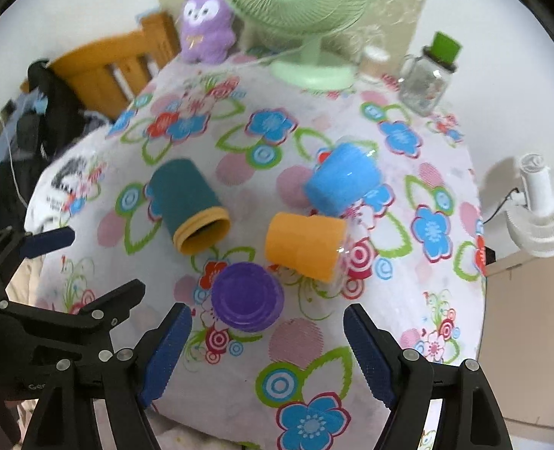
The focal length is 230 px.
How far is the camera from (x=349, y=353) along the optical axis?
0.225 meters

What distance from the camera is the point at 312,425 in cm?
19.0

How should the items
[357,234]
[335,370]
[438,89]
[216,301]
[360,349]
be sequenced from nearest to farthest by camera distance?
[360,349]
[216,301]
[335,370]
[357,234]
[438,89]

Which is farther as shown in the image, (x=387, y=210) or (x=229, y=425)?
(x=387, y=210)

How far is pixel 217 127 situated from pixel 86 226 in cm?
26.5

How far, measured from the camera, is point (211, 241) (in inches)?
10.70

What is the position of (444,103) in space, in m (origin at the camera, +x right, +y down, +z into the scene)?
(0.420, -0.314, 0.416)

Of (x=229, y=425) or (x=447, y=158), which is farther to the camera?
(x=447, y=158)

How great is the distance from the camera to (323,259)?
20.5 cm

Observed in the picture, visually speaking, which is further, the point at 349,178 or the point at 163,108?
the point at 163,108

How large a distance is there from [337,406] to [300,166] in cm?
30.8

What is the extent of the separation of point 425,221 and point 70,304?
53.8cm

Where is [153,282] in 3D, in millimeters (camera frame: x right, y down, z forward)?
(-152, 68, 252)

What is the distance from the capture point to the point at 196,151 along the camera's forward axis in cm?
32.7

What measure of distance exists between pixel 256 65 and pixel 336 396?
0.595m

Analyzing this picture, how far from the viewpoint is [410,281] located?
10.06 inches

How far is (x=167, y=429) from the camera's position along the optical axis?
17.8cm

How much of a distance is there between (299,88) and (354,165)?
24.6 centimetres

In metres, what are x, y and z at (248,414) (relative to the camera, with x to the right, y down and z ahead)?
(-0.029, 0.209, 0.195)

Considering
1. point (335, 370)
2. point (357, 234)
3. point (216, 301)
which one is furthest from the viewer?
point (357, 234)

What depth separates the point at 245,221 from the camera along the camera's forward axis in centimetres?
28.3

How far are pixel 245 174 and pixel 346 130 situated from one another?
0.588 ft

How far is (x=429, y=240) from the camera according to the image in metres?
0.277
